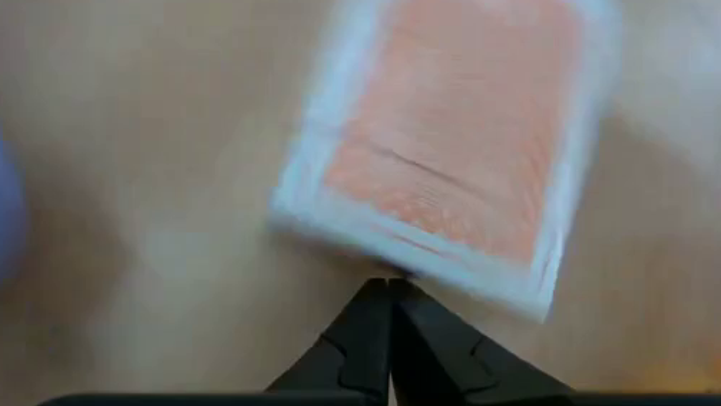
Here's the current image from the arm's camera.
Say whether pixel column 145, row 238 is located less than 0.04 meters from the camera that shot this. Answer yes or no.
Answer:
no
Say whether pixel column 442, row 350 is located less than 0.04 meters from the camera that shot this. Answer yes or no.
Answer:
no
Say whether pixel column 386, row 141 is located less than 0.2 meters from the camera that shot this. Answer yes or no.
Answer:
yes
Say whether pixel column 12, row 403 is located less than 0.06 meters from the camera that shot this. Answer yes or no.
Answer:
no
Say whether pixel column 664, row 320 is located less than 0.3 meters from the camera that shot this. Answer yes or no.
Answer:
yes
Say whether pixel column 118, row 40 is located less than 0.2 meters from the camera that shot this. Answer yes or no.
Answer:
yes
